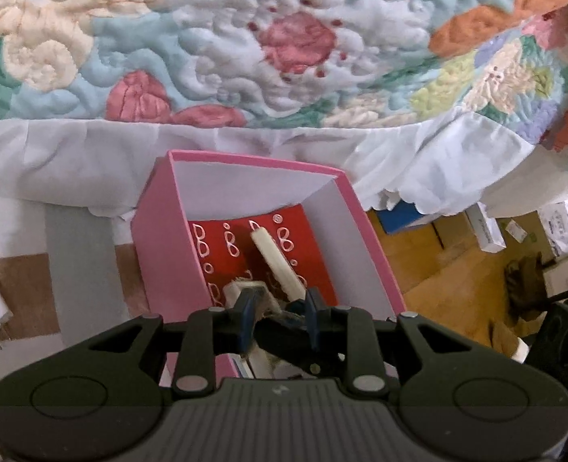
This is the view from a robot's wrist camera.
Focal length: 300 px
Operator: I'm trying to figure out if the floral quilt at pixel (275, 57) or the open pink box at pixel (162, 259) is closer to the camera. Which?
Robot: The closer one is the floral quilt.
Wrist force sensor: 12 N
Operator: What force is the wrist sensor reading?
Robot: 12 N
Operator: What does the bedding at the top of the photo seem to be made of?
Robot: Quilted fabric
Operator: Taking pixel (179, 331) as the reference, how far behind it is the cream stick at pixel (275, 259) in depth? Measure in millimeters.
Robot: The cream stick at pixel (275, 259) is farther by 201 millimetres.
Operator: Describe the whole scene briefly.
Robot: A black gripper reaches over an open box with pink sides and a pale interior, which holds a red patterned piece and some cream-colored items. A colorful floral quilt with a white edge hangs behind it. There is a striped surface on the left, and a wooden-looking floor with a few scattered things on the right.
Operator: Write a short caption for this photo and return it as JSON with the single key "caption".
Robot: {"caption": "A black gripper reaching into an open pink box beside a floral quilt"}
